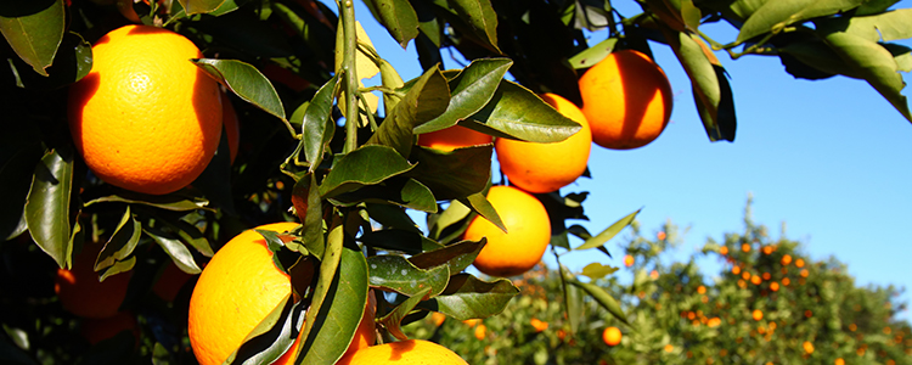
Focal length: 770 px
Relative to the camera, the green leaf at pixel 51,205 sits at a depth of 40.2 centimeters.
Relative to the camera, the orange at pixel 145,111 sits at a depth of 38.7 centimeters.
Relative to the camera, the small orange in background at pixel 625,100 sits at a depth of 54.8 centimeters.
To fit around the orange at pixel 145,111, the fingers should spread 7.8 centimeters.
